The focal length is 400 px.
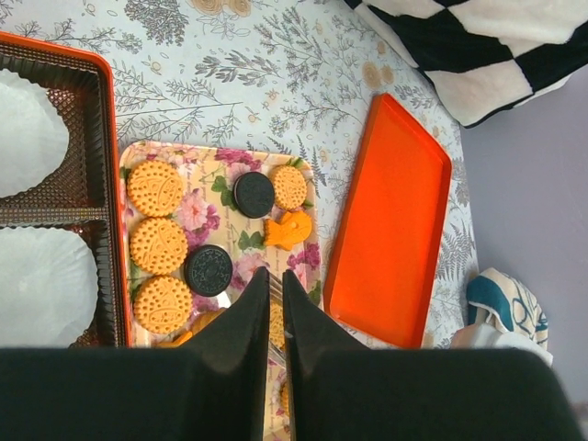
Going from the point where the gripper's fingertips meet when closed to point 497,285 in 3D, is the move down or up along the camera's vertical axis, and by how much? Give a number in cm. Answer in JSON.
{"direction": "down", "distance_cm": 8.9}

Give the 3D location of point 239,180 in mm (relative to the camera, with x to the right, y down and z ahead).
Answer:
(-53, -39, 383)

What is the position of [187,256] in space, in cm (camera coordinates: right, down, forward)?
(-9.4, 3.2, 34.8)

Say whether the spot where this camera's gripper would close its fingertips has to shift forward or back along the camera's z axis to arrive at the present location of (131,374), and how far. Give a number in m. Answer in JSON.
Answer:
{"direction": "back", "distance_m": 0.118}

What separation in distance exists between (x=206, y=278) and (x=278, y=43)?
0.279m

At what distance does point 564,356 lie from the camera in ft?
2.347

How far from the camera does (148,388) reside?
1.21 inches

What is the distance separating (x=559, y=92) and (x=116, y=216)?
2.365ft

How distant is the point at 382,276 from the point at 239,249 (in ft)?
0.781

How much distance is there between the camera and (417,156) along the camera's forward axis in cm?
61.9

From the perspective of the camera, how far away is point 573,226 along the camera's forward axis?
0.675 metres

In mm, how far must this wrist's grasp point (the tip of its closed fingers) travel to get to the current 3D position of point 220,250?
218

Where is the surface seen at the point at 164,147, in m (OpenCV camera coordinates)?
(-0.110, -0.062, 0.334)

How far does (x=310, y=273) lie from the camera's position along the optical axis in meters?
0.445

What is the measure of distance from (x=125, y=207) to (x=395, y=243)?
37.8 cm

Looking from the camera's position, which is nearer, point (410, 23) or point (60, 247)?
point (60, 247)

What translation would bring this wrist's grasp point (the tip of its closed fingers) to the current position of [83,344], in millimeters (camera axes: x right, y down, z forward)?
(-145, 69, 128)

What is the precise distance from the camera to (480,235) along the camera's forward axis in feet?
2.475

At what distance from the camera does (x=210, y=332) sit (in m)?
0.085

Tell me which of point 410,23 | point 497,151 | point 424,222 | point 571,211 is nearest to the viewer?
point 410,23

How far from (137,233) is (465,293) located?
0.581m

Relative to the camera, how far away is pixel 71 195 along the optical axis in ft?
0.950

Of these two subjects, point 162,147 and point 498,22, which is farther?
point 498,22

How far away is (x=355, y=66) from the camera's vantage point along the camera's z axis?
1.766ft

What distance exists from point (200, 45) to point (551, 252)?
67.4cm

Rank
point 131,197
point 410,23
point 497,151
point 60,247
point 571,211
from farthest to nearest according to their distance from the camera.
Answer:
point 497,151 → point 571,211 → point 410,23 → point 131,197 → point 60,247
